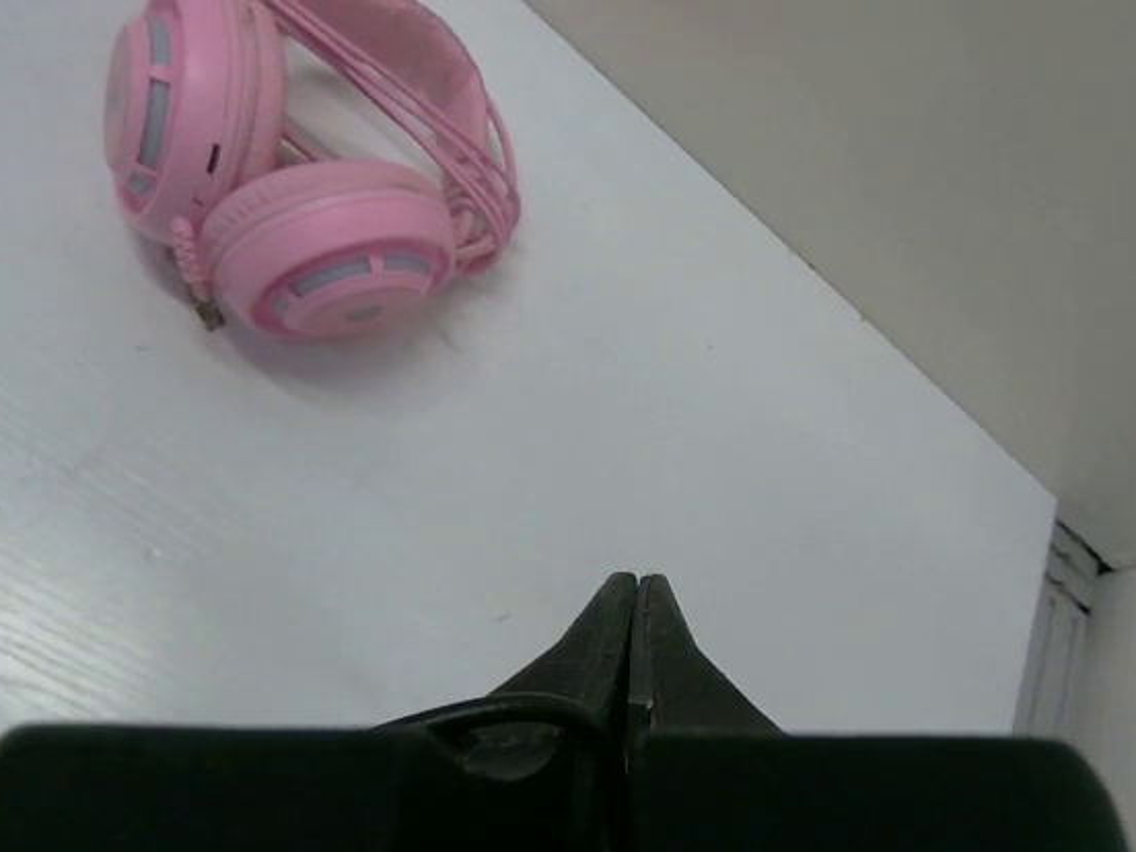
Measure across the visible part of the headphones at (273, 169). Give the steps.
Actual size ≈ 18.1 cm
Opposite edges: (112, 169), (513, 169)
Size in the image = 513 - 112 = 401 px
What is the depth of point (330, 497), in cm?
37.5
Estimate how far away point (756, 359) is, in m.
0.543
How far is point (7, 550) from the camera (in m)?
0.307
